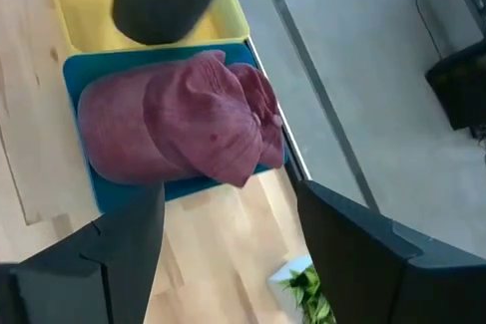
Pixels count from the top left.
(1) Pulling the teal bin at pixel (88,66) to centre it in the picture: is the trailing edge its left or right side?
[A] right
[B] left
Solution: B
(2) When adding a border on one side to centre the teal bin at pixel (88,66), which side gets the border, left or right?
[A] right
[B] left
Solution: B
